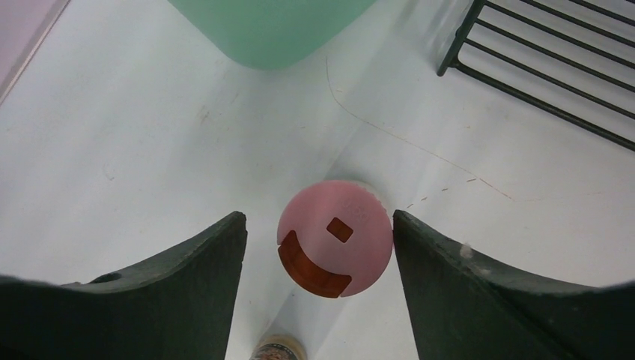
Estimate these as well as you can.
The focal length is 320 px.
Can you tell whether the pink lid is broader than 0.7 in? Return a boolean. true
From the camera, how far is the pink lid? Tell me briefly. Approximately 5.0 in.
